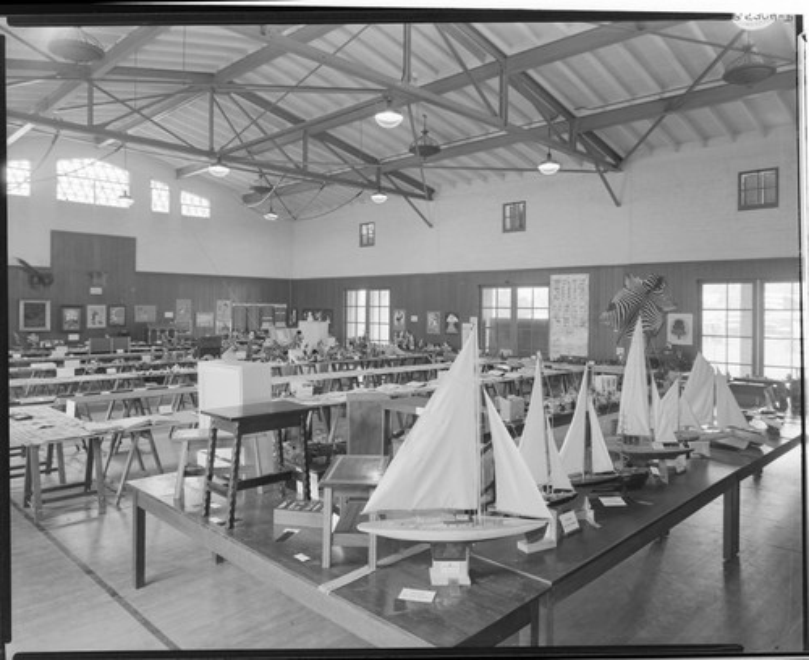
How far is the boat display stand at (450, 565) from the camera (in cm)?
200.6
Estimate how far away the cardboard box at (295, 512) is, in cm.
235.2
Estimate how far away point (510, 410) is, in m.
4.133
